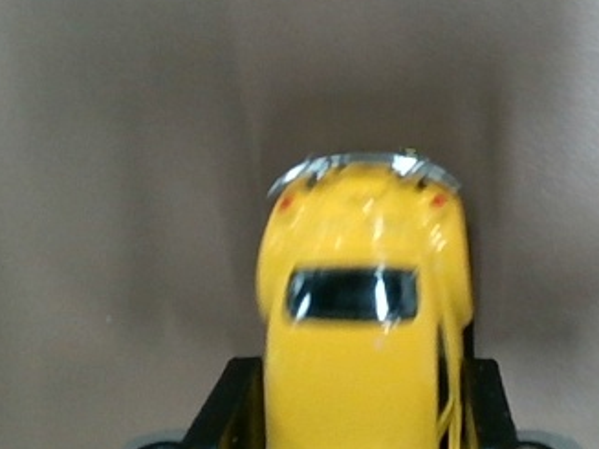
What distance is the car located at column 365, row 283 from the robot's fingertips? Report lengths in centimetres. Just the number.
4.2
